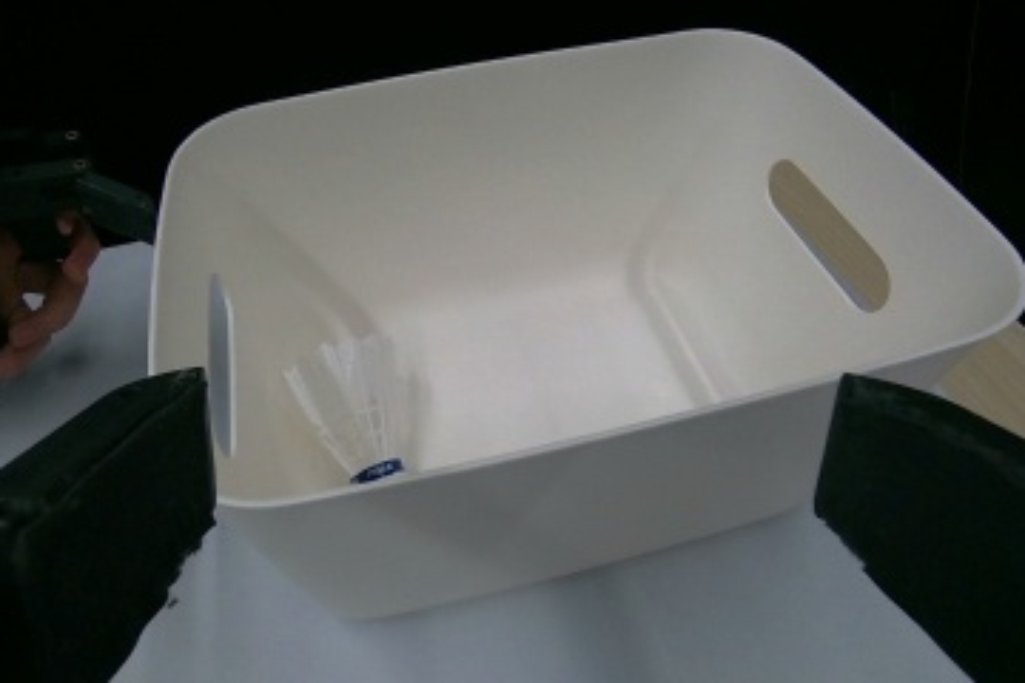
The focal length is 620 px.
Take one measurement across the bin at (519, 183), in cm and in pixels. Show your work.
Real span ~ 22.0 cm
Edge pixels: (530, 54), (638, 552)
Apparent span = sqrt((638 - 530)**2 + (552 - 54)**2) = 510 px
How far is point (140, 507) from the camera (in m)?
0.068
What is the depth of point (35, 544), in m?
0.053
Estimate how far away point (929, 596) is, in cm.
7.1
